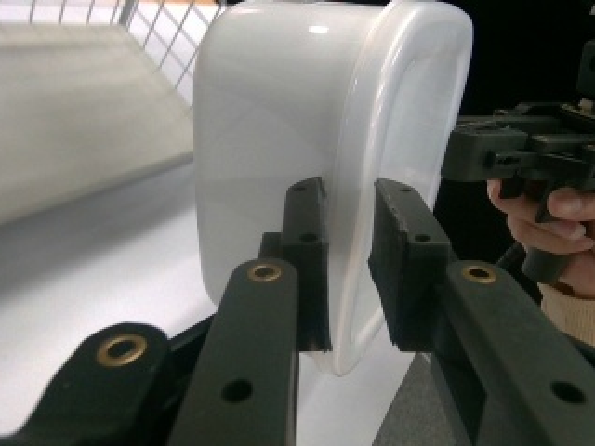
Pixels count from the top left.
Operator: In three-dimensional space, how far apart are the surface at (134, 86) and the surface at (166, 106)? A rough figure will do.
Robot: 3cm
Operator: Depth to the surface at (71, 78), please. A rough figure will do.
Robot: 34cm
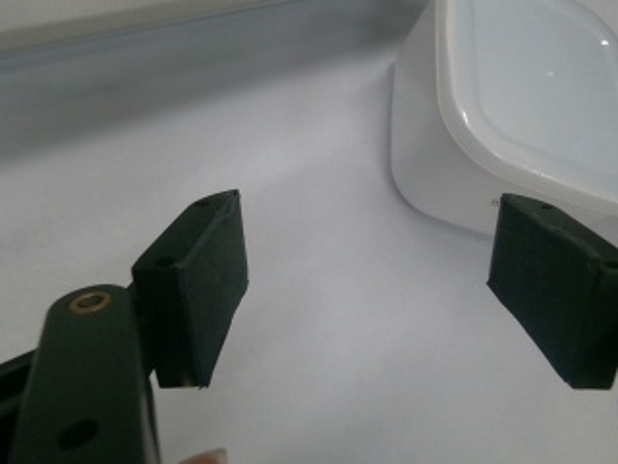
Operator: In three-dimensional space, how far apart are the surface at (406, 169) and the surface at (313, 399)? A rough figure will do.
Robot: 11cm
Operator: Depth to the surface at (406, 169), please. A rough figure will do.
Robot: 20cm
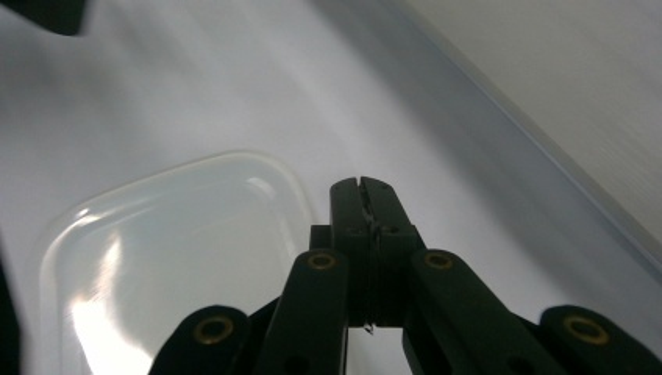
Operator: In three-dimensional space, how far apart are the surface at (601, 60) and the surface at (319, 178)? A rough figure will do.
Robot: 18cm
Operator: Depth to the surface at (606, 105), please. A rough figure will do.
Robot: 19cm
